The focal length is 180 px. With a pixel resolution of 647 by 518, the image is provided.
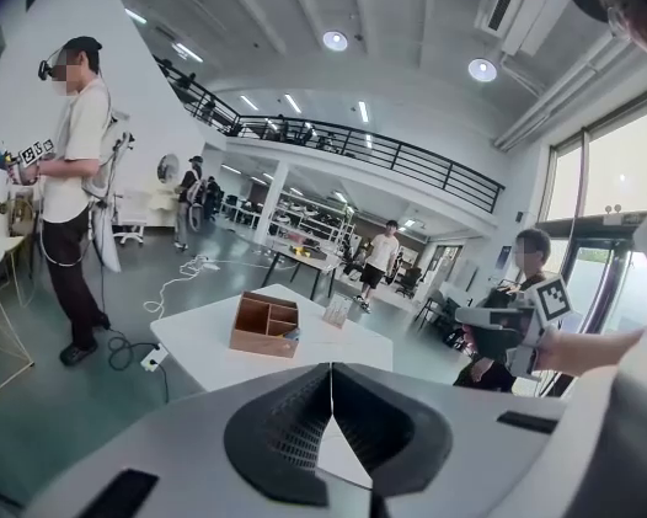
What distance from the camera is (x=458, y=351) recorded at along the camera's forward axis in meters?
2.838

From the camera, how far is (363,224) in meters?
6.145

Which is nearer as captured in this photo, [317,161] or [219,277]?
[219,277]

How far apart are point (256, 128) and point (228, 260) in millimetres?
4375

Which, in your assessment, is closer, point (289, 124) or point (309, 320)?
point (309, 320)

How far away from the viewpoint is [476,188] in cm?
337.1

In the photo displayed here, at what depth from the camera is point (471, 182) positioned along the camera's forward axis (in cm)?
340.4

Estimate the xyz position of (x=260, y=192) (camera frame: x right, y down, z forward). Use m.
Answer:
(-2.024, -2.149, 5.689)

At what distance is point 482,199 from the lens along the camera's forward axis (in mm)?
3351

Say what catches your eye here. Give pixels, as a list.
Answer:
- box [265, 325]

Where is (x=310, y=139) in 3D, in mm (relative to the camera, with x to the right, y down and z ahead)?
(-353, -3231, 4602)

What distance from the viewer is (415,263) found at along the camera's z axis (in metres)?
5.662

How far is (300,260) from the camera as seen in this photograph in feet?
6.433

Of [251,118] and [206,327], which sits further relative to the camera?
[251,118]

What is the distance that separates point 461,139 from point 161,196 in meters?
6.391

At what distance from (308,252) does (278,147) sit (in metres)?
3.688

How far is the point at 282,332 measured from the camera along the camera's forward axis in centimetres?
54.7

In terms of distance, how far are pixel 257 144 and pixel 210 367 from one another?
220.19 inches
